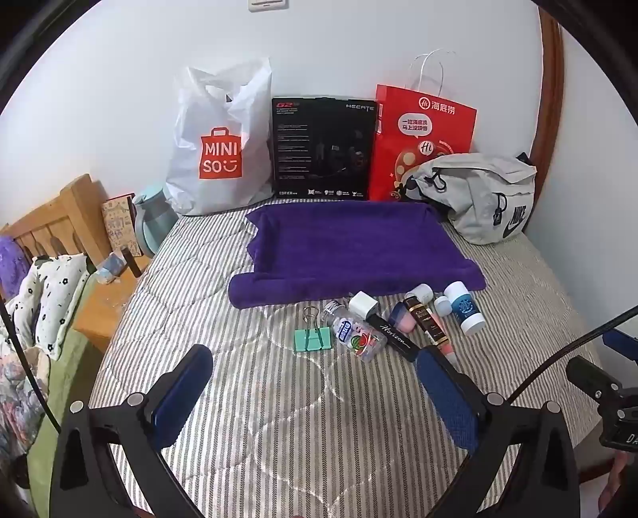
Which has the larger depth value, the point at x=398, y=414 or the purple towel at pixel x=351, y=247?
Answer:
the purple towel at pixel x=351, y=247
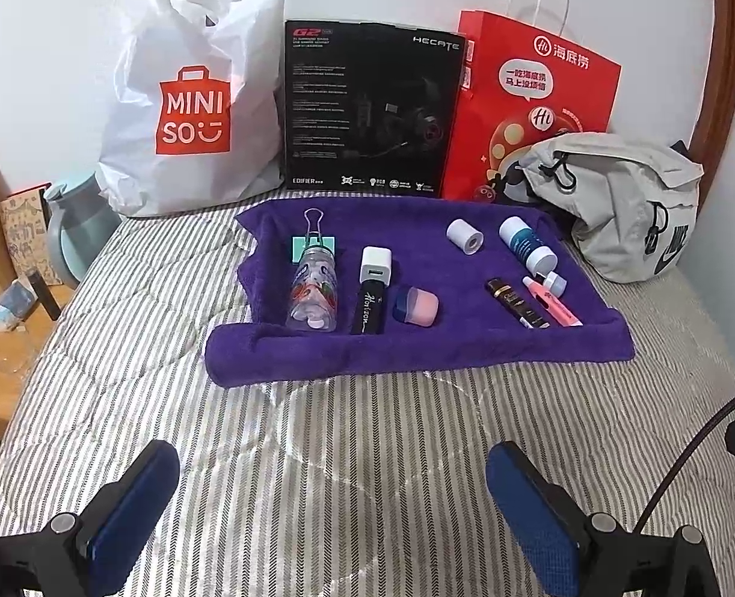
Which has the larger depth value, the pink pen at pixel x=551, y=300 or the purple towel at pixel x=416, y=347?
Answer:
the pink pen
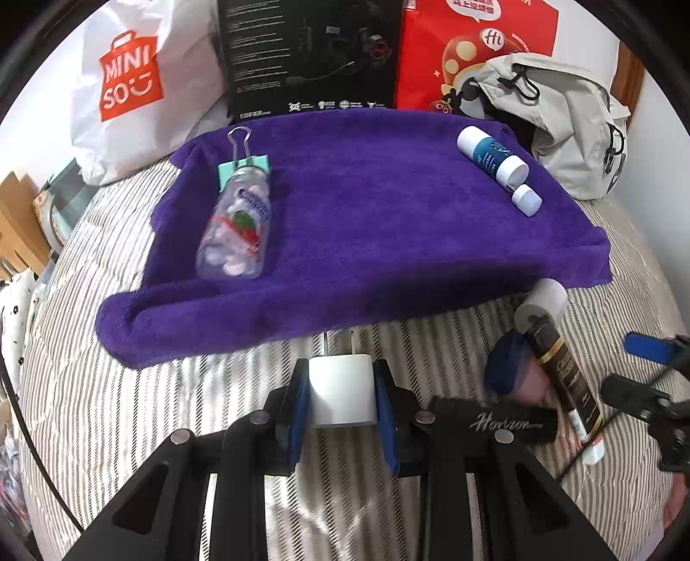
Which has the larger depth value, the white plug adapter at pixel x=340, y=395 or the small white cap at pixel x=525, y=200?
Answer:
the small white cap
